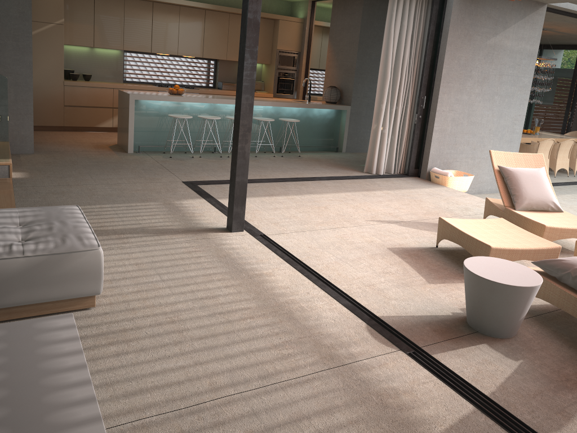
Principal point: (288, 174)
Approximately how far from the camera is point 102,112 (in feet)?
30.3

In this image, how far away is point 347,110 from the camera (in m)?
9.48

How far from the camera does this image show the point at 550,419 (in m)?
2.40

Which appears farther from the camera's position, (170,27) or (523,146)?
(523,146)

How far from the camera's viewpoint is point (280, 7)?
36.7 feet

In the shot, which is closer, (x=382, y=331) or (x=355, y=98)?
(x=382, y=331)

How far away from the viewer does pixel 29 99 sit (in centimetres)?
679

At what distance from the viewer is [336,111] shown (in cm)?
956

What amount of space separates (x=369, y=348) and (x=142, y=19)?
8.32m

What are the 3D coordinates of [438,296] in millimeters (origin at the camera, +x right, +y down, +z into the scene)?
(1098, 892, 3654)

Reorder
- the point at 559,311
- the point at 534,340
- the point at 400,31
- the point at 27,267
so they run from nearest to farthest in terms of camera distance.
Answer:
1. the point at 27,267
2. the point at 534,340
3. the point at 559,311
4. the point at 400,31

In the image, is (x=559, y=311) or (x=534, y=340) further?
(x=559, y=311)

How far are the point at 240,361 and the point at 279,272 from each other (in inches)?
47.2

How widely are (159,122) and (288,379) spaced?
240 inches

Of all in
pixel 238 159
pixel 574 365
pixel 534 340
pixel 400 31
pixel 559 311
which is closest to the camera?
pixel 574 365

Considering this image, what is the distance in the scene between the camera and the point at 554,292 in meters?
3.33

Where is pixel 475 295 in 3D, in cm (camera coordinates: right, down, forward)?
(118, 76, 312)

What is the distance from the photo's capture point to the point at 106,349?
8.48ft

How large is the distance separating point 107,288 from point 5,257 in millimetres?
746

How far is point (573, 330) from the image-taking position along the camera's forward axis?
3.32 m

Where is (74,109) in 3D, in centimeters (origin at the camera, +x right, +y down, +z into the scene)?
(-387, -117, 899)

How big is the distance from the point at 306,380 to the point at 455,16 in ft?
21.1

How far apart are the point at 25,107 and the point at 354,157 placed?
17.7 feet
